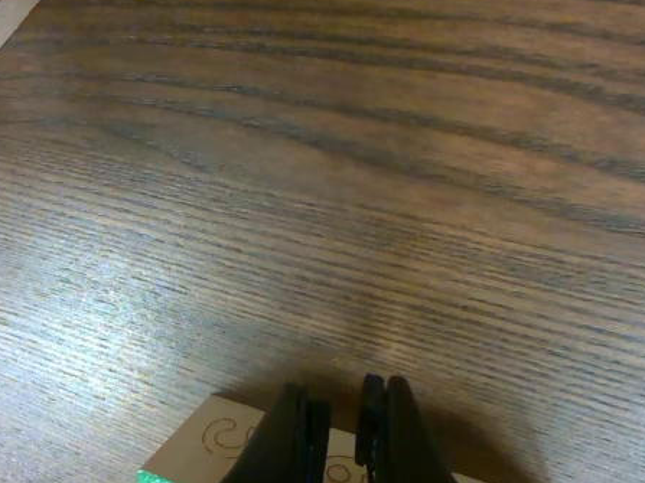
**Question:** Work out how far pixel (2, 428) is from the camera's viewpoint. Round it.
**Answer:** 0.16 metres

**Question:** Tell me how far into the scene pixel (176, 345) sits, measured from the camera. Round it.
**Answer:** 0.13 metres

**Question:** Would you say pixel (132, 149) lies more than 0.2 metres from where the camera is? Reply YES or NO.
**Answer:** NO

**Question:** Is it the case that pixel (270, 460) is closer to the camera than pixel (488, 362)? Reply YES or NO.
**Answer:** YES

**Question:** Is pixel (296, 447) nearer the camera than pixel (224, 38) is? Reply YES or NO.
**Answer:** YES

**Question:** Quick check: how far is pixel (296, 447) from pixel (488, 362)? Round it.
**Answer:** 0.06 metres

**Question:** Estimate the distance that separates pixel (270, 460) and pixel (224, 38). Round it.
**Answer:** 0.09 metres

